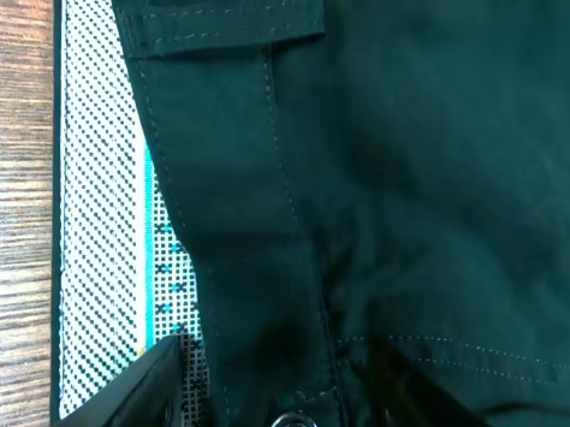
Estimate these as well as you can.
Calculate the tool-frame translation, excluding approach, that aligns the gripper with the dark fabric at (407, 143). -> right: 43 mm and up: 38 mm
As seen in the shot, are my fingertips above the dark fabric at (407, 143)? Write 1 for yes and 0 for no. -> 0
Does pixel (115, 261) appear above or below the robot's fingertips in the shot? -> above
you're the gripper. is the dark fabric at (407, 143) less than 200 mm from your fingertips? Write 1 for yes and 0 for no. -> 1
